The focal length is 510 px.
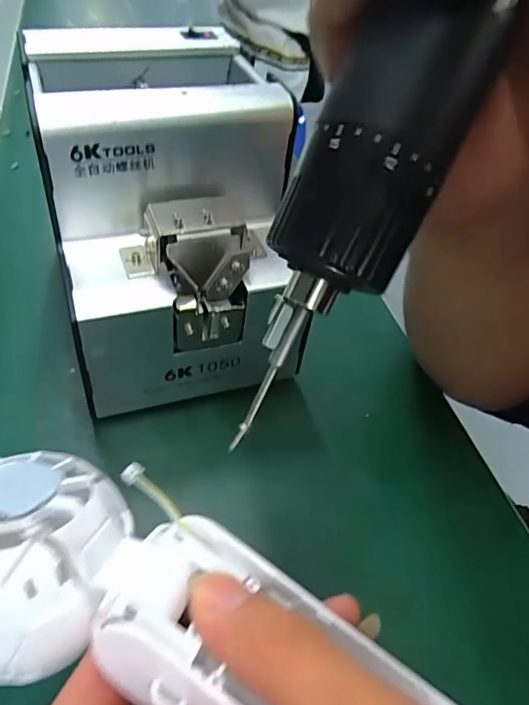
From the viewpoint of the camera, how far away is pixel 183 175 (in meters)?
0.260

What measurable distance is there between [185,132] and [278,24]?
1.129 m

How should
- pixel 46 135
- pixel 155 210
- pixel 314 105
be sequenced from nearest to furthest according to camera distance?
1. pixel 46 135
2. pixel 155 210
3. pixel 314 105

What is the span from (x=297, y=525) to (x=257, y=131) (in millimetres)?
214

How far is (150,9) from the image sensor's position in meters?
0.508

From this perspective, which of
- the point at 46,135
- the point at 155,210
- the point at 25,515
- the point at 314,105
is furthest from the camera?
the point at 314,105

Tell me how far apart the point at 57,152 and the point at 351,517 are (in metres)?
0.245

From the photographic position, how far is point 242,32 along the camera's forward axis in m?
1.165

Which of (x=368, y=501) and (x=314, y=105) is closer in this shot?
(x=368, y=501)

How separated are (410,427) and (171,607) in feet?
0.698

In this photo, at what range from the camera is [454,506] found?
29.6 centimetres

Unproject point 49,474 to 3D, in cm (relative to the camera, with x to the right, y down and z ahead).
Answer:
(-6.5, 3.7, 15.0)

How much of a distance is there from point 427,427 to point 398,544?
6.9 centimetres

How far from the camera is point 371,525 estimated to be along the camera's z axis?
11.71 inches

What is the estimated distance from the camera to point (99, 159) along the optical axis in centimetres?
23.3

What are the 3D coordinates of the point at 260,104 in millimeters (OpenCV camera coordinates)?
(-3, -120, 253)

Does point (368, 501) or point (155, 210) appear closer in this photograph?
point (155, 210)

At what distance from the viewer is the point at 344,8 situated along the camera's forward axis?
0.129 meters

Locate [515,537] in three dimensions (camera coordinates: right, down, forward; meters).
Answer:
(0.131, 0.097, 0.279)

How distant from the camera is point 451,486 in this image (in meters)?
0.300

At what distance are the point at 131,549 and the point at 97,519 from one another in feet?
0.044

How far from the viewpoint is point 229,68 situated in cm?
30.9
